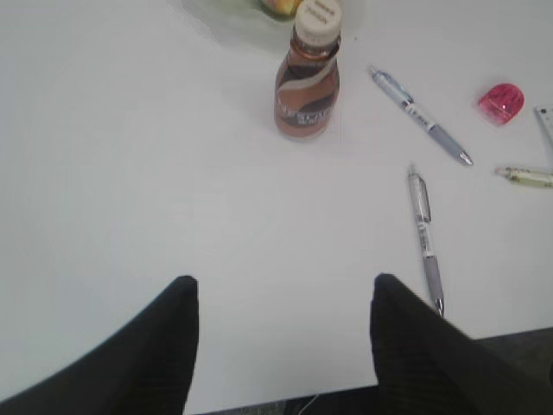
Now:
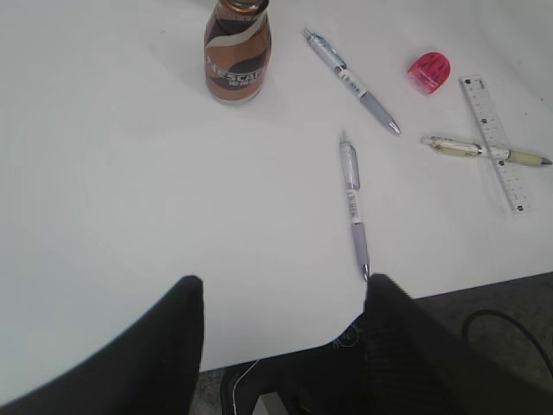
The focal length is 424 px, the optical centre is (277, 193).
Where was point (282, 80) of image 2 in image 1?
[349, 116]
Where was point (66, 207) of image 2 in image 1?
[151, 239]
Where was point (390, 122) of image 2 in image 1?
[461, 153]
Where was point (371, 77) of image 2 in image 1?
[440, 109]
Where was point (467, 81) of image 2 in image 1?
[543, 111]
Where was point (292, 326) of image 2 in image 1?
[363, 361]
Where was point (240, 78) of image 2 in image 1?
[309, 117]
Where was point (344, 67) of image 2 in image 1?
[411, 101]
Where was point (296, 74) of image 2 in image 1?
[363, 110]
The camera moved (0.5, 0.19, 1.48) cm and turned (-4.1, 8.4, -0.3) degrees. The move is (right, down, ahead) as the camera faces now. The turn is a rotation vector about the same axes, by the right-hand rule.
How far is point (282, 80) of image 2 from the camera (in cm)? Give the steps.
Match in image 1: (349, 116)
Lens distortion: small
Corrected for the turn = (349, 116) rotated by (4.1, -8.4, 0.3) degrees = (287, 86)
Disparity in y = 86 - 80 = 6 px, too small to triangulate
Depth ≈ 43.9 cm
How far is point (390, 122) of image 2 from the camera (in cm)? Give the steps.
Match in image 1: (461, 153)
Lens distortion: small
Corrected for the turn = (461, 153) rotated by (4.1, -8.4, 0.3) degrees = (393, 126)
Disparity in y = 126 - 122 = 4 px, too small to triangulate
Depth ≈ 44.0 cm
